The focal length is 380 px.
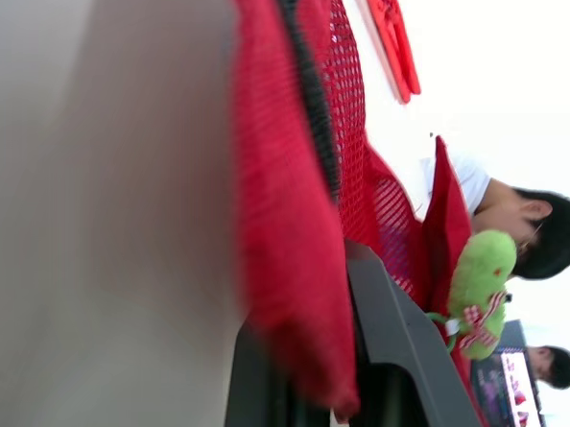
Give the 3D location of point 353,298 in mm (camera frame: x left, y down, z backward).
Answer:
(-12, 15, -68)

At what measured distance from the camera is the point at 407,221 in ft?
0.740

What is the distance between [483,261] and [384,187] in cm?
6.8

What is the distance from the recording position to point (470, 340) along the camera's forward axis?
177 millimetres

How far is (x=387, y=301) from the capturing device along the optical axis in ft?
0.217

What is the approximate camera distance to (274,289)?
6.7 cm

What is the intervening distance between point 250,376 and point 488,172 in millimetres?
1029

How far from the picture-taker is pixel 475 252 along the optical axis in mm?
183

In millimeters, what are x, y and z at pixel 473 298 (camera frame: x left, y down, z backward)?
(-91, 41, -181)

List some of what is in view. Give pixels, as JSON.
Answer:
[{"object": "red fabric", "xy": [284, 221]}]

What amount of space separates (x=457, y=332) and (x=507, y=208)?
34.75 inches

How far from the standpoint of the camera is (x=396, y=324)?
6.3cm

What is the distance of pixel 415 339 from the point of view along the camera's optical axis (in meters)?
0.062

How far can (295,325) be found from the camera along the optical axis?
0.063 metres

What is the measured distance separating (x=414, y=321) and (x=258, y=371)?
0.090 feet
